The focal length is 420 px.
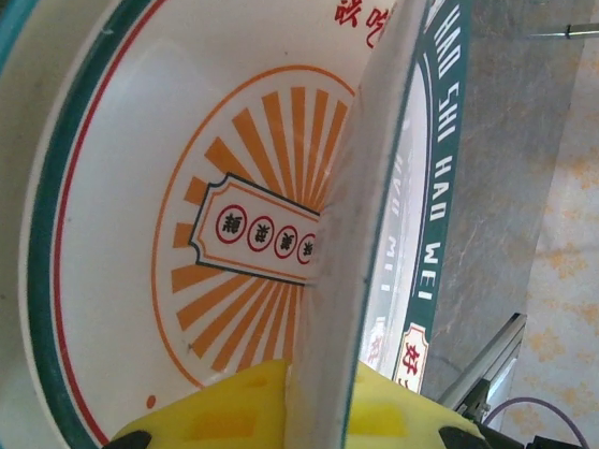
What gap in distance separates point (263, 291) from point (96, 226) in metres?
0.061

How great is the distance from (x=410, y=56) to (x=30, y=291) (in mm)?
84

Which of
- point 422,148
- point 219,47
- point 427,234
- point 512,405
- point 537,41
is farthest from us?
point 512,405

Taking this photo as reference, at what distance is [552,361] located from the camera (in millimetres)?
673

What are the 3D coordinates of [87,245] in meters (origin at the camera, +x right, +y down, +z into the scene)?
(-0.046, 0.005, 0.092)

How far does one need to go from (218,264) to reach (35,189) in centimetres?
5.3

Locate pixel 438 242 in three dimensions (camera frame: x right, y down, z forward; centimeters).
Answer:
(6.4, 0.8, 19.5)

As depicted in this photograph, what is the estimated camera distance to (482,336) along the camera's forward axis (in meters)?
0.469

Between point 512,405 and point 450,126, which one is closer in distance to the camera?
point 450,126

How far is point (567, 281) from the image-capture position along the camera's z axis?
2.113 ft

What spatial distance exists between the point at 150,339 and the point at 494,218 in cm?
35.7

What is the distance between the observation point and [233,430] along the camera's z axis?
0.224ft

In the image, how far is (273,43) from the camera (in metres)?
0.118

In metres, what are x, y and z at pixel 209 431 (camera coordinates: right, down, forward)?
(-0.014, 0.033, 0.067)

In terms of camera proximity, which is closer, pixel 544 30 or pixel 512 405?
pixel 544 30

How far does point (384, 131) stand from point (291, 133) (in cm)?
7.3

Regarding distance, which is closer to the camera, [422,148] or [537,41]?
[422,148]

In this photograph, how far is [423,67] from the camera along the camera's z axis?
132 mm

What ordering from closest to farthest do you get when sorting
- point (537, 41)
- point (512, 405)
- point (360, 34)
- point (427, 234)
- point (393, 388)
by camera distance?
point (393, 388), point (360, 34), point (427, 234), point (537, 41), point (512, 405)

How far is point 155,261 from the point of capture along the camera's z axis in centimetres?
10.6

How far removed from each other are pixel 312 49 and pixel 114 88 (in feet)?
0.214

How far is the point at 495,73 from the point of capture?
0.995 feet

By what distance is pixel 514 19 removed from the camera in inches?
12.18
